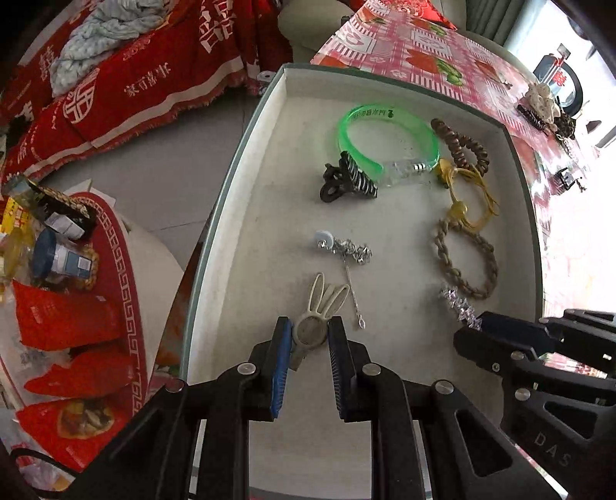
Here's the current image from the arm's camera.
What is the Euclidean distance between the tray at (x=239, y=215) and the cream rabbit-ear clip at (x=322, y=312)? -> ~0.074 meters
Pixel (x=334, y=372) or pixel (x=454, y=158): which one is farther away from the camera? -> Pixel (x=454, y=158) is more distant.
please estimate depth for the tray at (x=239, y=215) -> Approximately 0.137 meters.
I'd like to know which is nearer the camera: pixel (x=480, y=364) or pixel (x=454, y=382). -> Pixel (x=480, y=364), it seems.
